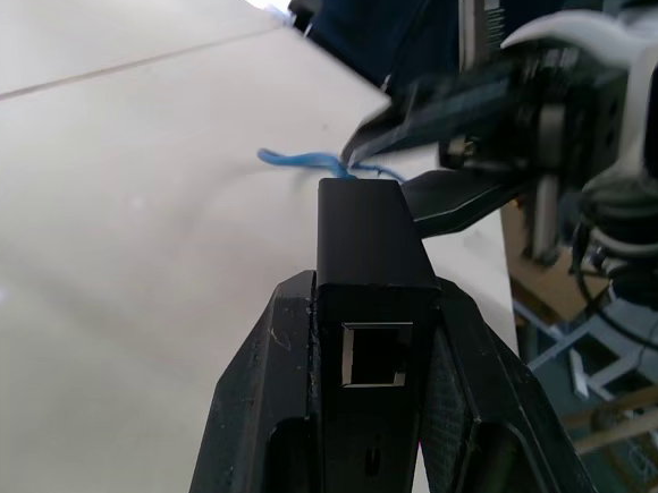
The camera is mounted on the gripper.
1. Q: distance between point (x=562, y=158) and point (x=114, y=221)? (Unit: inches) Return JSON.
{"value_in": 8.1}
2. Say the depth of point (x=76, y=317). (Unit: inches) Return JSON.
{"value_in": 7.2}
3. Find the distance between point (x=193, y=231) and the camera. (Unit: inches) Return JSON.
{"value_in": 10.0}
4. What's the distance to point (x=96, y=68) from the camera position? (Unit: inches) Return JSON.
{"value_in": 12.5}
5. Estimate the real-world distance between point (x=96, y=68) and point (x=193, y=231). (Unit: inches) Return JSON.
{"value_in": 6.4}
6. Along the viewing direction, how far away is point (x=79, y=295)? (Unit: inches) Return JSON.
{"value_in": 7.5}
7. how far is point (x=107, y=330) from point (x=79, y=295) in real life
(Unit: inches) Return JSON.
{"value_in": 0.8}
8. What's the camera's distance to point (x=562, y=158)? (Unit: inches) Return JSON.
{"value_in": 5.7}
